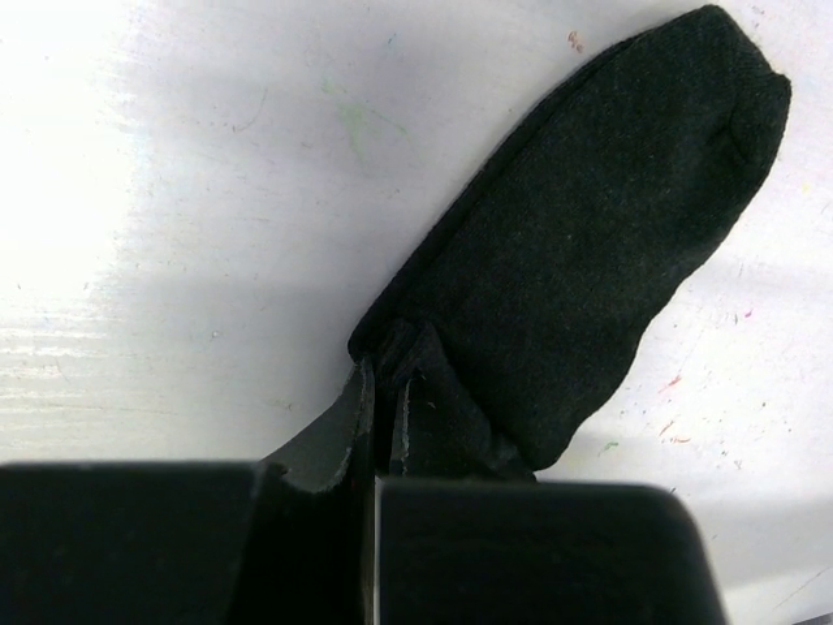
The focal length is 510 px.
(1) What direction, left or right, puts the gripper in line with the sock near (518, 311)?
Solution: Right.
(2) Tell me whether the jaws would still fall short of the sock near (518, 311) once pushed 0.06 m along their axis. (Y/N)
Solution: N.
